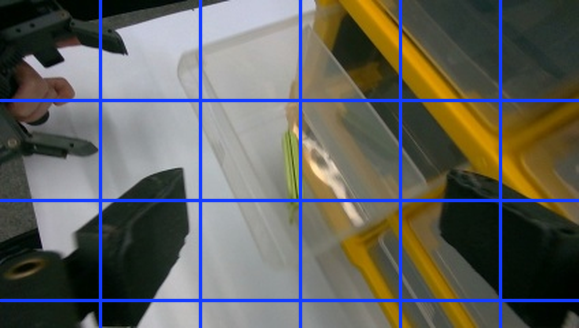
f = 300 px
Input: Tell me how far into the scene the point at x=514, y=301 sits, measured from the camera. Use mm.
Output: around 68 mm
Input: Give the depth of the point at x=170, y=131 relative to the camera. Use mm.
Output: around 355 mm
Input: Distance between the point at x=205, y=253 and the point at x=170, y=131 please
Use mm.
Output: around 152 mm
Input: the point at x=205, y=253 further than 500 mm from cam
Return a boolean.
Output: false
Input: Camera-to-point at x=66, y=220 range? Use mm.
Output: around 300 mm
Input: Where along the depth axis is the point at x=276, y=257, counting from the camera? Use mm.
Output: around 117 mm
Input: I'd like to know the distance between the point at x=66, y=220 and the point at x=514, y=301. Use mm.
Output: around 363 mm
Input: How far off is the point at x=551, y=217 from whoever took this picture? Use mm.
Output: around 64 mm
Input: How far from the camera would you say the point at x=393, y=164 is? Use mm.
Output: around 154 mm
